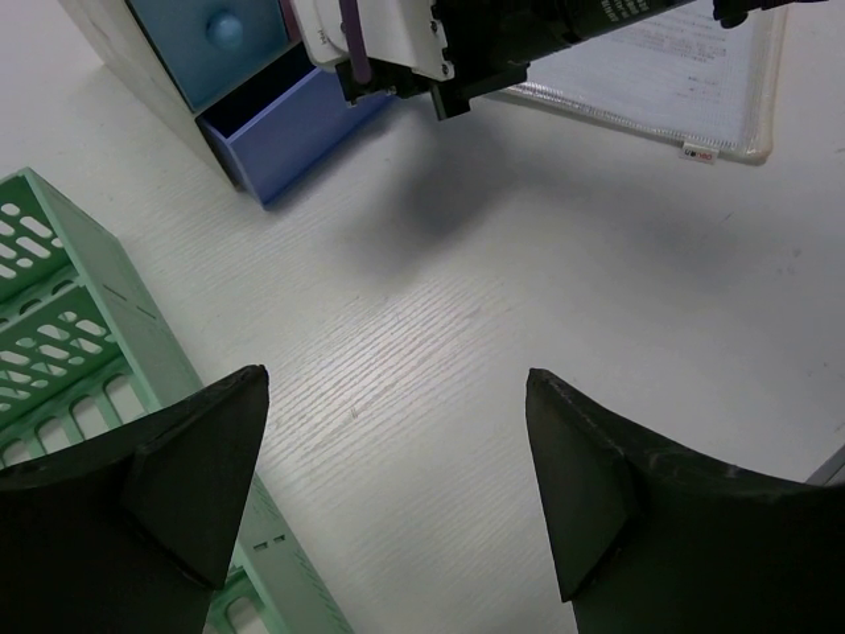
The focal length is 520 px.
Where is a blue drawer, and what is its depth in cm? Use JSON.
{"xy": [268, 131], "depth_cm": 31.8}
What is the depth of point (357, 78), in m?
0.222
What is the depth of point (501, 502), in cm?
31.4
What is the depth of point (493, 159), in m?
0.387
